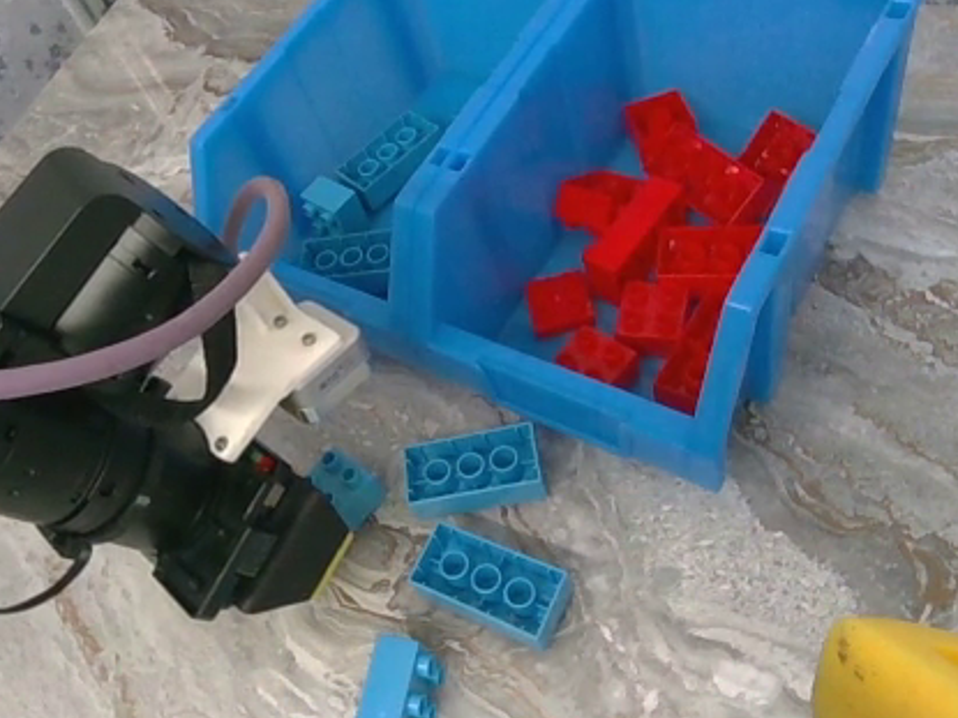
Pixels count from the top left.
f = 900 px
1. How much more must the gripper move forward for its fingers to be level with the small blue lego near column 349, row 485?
0.29 meters
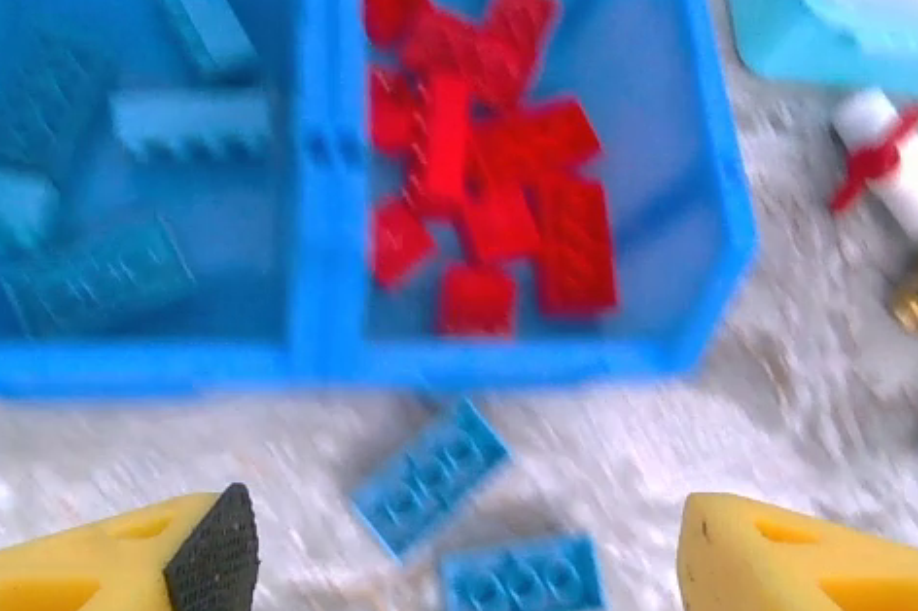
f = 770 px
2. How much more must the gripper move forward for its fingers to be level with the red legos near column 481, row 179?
0.27 meters
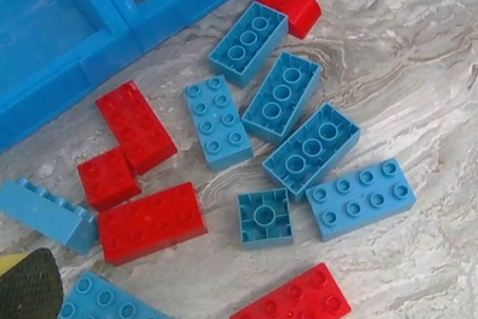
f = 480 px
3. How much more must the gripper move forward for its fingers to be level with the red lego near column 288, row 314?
0.12 meters
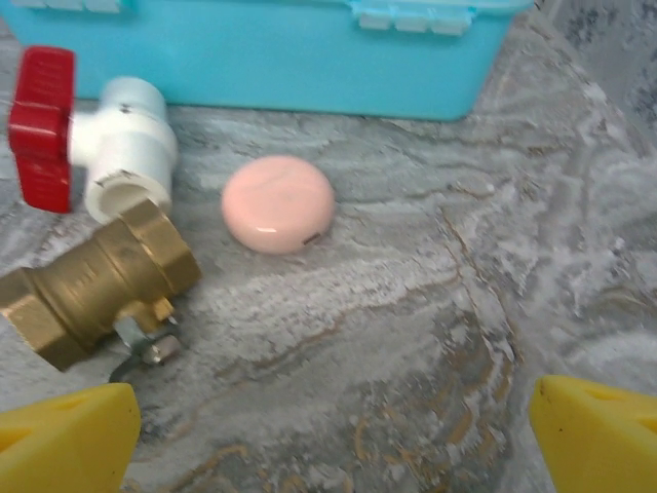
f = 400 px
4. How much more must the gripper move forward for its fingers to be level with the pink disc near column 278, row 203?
0.09 meters
